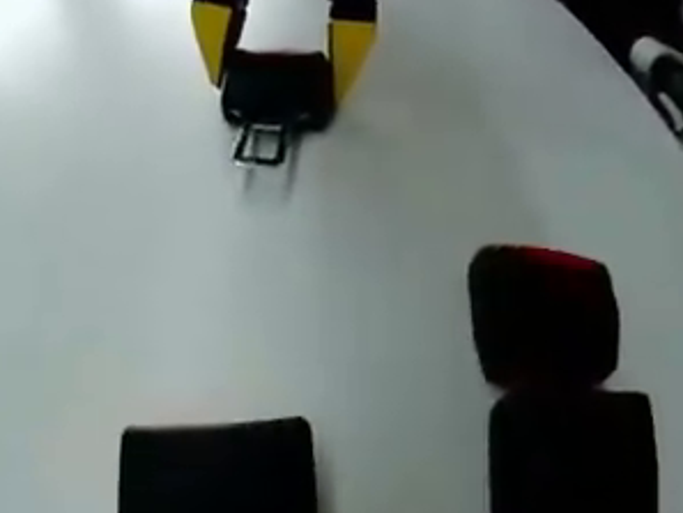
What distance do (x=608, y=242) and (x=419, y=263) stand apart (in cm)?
10.3

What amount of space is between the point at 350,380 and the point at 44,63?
30.2 centimetres

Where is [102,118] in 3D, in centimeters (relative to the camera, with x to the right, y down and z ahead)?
(-12.2, -8.0, 23.4)

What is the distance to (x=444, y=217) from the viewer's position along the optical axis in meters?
0.203

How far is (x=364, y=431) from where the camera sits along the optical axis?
14.4 cm

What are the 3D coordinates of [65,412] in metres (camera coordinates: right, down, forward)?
(-0.090, 0.050, 0.136)

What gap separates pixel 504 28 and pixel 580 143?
0.466 feet

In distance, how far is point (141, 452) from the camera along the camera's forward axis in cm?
9.9

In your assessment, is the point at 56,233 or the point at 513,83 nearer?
the point at 56,233

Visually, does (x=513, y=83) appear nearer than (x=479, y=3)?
Yes

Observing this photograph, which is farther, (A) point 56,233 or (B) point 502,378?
(A) point 56,233

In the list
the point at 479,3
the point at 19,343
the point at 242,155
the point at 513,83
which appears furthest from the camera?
the point at 479,3

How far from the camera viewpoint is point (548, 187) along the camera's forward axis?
0.226m

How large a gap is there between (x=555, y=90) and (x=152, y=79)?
0.249m

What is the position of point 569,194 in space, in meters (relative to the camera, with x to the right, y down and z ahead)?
(0.115, -0.036, 0.226)

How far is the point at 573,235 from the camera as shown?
0.209m

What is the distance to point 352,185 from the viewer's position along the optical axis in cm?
20.9

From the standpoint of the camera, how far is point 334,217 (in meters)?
0.197

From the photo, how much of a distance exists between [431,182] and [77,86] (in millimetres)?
213

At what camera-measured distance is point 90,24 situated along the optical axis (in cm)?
32.1

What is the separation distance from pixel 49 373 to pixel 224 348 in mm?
64

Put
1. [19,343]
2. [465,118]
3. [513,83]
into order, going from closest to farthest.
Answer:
[19,343], [465,118], [513,83]

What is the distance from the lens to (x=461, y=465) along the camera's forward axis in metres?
0.140
